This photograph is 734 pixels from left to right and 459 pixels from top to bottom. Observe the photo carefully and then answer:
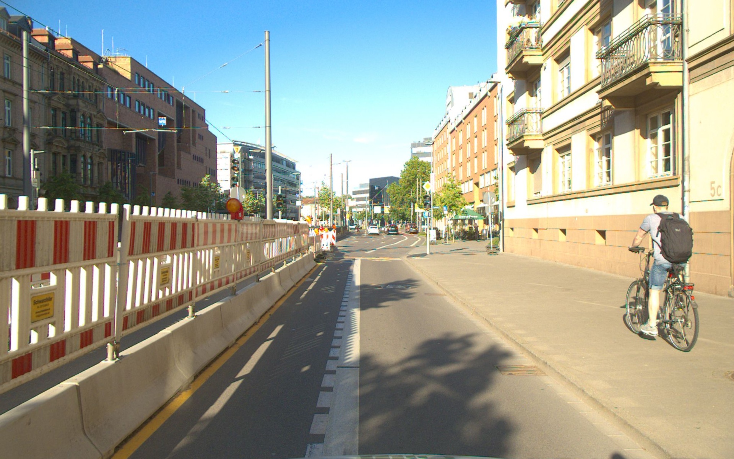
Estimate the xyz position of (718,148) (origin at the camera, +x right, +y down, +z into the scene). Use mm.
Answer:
(6888, -1458, 12301)

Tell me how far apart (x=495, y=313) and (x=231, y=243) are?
468 centimetres

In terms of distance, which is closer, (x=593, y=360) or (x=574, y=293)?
(x=593, y=360)

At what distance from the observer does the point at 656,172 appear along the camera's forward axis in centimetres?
1546

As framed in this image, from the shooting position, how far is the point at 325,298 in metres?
13.1

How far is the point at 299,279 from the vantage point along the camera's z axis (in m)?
16.5

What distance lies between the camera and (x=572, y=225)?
21153 mm

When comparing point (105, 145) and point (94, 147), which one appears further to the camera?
point (105, 145)

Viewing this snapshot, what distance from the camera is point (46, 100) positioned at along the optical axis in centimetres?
5529

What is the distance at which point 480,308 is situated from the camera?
11016 mm

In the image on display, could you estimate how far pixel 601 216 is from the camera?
60.8 ft

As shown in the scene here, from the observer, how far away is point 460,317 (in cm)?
1063

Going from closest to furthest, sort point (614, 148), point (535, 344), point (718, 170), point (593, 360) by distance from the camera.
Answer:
point (593, 360), point (535, 344), point (718, 170), point (614, 148)

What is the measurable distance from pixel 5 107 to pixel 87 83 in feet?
47.8

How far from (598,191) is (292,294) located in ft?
33.5

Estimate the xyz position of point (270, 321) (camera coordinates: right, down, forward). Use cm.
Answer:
(-162, 144, 976)

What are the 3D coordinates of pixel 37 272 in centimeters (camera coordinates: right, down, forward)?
(-180, 24, 332)

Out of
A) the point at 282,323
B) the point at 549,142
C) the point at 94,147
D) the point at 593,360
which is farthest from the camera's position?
the point at 94,147

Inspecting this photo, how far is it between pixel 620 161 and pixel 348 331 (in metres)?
11.3

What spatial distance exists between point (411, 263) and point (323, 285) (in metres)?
10.1

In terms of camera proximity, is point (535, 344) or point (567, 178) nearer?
point (535, 344)

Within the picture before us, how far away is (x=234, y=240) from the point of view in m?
8.62

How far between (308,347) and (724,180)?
29.9 feet
